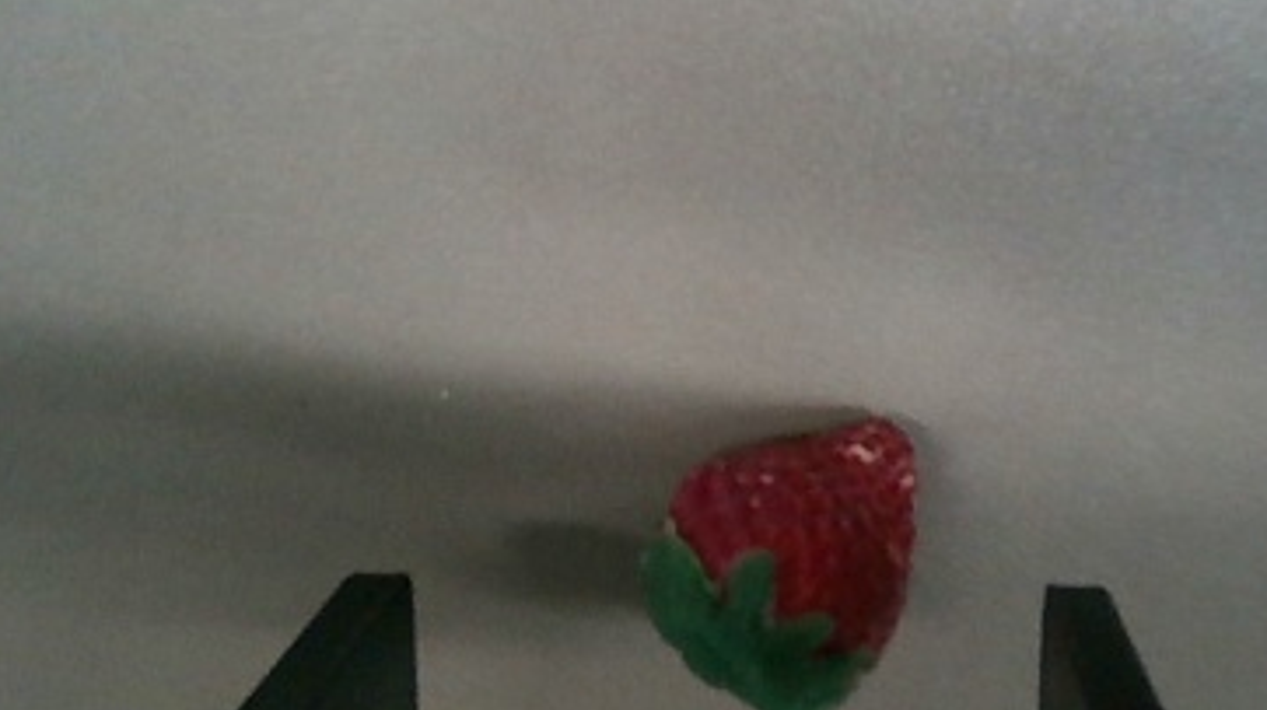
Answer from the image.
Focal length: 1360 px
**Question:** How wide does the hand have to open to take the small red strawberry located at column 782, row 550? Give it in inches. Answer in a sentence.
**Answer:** The small red strawberry located at column 782, row 550 has a width of 1.2 in.

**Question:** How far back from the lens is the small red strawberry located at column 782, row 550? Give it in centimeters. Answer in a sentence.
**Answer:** In camera coordinates, the small red strawberry located at column 782, row 550 has a depth of 15.7 cm.

